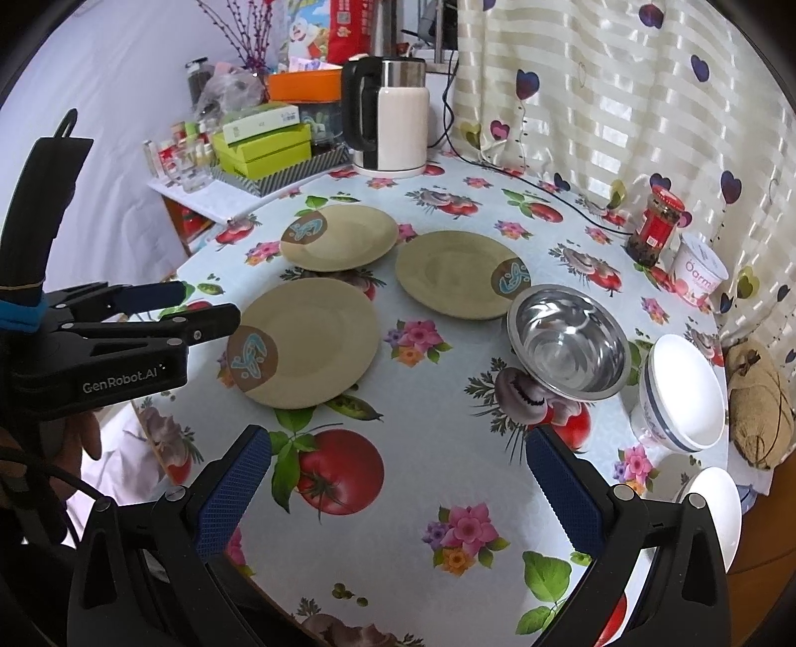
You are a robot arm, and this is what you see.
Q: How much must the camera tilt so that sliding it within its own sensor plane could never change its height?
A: approximately 40°
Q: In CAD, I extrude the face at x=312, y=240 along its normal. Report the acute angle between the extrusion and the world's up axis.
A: approximately 9°
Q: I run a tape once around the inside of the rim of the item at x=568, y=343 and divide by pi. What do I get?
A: approximately 4 inches
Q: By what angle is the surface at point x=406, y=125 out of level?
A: approximately 89°
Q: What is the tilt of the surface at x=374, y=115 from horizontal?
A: approximately 88°
